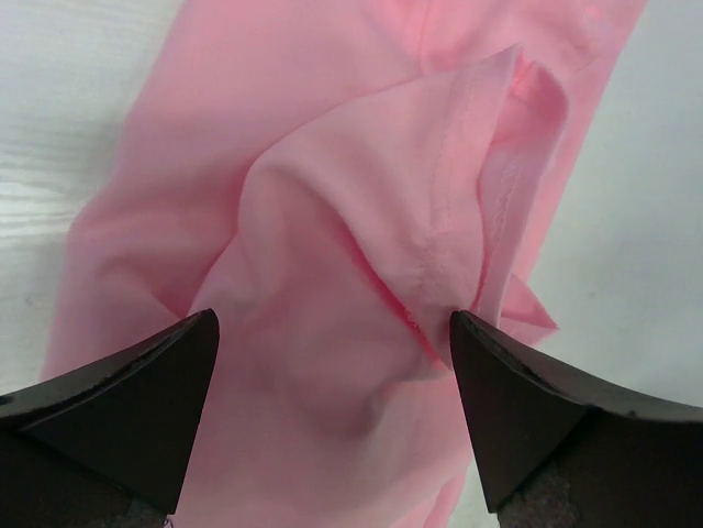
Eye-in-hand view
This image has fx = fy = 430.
Prompt: Still short of the pink fabric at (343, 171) after the jaws advance 10 centimeters straight ahead?
Response: No

Prompt: Side offset from my fingertips to the pink fabric (centimeters)?
Response: Right by 0.2 centimeters

